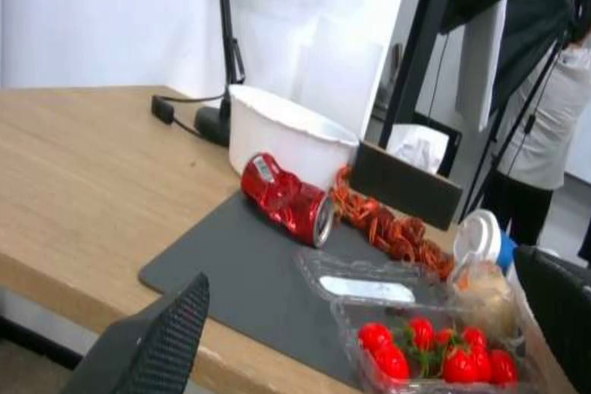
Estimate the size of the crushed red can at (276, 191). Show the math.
Physical span: about 12.7 cm
Edges: (244, 170), (330, 228)
Span in pixels = sqrt((330 - 244)^2 + (228 - 170)^2) = 104 px
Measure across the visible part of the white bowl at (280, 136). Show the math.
Physical span: about 19.2 cm
Edges: (230, 128), (356, 149)
Span in pixels = sqrt((356 - 230)^2 + (149 - 128)^2) = 128 px
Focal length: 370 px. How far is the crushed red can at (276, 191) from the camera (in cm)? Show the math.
Distance from the camera = focal length * physical span / span in pixels = 370 * 12.7 / 104 = 45.2 cm
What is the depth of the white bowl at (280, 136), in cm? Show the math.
Distance from the camera = focal length * physical span / span in pixels = 370 * 19.2 / 128 = 55.5 cm
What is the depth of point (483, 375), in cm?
33.3
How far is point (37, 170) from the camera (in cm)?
36.6
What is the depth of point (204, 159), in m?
0.577
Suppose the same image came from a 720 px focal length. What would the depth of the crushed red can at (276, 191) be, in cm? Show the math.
Distance from the camera = focal length * physical span / span in pixels = 720 * 12.7 / 104 = 87.9 cm
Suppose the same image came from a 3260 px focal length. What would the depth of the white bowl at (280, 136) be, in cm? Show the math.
Distance from the camera = focal length * physical span / span in pixels = 3260 * 19.2 / 128 = 489.0 cm
